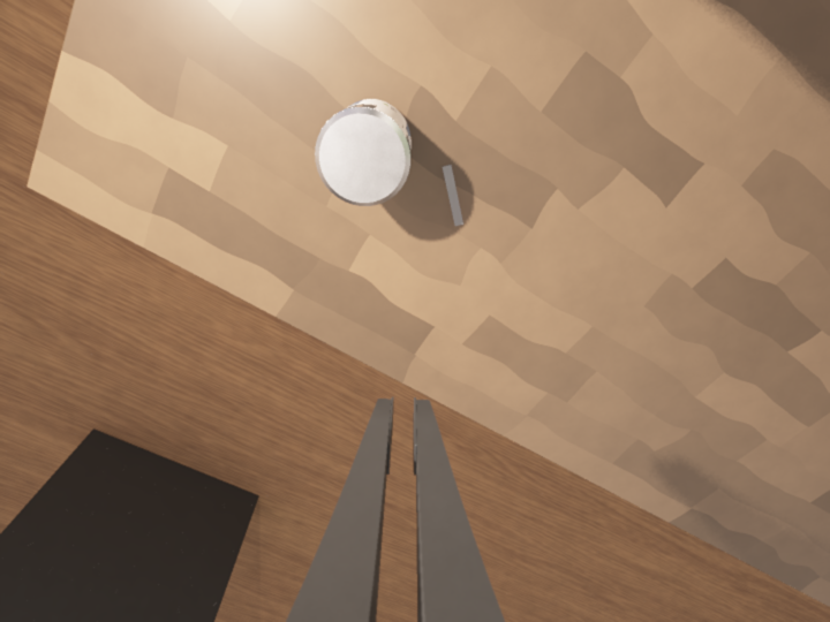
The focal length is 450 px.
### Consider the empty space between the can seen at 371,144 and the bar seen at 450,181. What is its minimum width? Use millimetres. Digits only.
36

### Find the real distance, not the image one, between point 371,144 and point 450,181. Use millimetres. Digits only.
137

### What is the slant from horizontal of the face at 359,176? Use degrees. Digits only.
0

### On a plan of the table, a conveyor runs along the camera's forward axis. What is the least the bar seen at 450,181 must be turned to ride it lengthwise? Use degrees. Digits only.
13

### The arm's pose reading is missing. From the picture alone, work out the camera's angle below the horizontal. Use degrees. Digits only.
62

